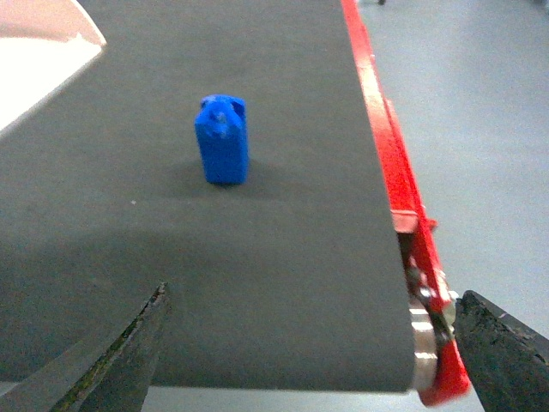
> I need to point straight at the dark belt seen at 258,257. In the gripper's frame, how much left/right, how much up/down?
3.2 centimeters left and 13.9 centimeters down
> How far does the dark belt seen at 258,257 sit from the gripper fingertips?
Roughly 24.6 centimeters
